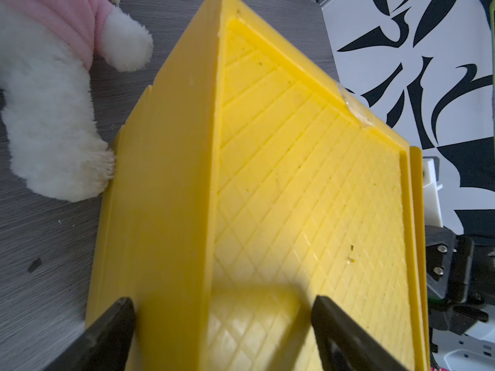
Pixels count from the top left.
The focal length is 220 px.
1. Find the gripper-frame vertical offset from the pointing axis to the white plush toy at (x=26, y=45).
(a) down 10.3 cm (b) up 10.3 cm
(b) up 10.3 cm
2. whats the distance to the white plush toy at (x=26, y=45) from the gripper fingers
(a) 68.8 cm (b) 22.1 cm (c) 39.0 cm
(b) 22.1 cm
